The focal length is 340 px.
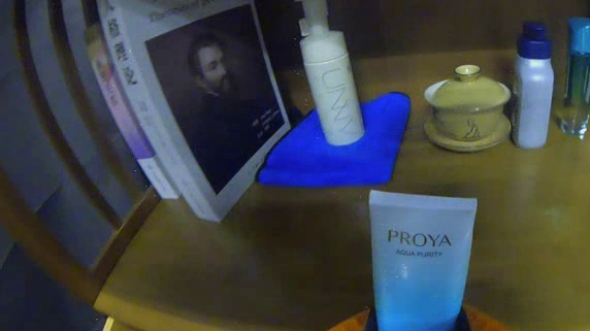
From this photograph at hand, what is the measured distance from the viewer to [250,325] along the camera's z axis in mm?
208

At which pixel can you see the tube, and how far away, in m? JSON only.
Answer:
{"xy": [420, 292], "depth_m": 0.100}

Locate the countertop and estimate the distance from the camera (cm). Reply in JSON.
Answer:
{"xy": [569, 238], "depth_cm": 16.6}

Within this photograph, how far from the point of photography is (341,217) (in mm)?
268

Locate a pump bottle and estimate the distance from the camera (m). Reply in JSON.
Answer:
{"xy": [330, 74], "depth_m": 0.304}

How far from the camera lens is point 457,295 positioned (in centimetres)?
9.9

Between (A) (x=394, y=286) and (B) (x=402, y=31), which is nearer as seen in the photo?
(A) (x=394, y=286)

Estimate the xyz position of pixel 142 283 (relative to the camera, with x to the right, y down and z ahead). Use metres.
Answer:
(-0.153, 0.119, 0.277)

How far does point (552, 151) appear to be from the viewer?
24.3 centimetres

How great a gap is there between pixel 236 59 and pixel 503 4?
29.4 centimetres

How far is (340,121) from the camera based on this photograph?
32.8cm

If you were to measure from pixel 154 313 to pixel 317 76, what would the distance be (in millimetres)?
282

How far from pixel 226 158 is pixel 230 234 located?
8.2 cm

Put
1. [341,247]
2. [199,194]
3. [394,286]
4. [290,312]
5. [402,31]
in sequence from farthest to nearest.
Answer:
[402,31] → [199,194] → [341,247] → [290,312] → [394,286]

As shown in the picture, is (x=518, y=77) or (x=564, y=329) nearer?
(x=564, y=329)

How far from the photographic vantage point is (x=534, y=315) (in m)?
0.138

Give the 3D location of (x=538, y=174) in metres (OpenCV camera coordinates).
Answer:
(0.199, 0.009, 0.227)

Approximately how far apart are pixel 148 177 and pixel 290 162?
181 millimetres

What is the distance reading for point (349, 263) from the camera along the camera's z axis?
0.225 metres

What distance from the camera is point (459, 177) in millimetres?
258
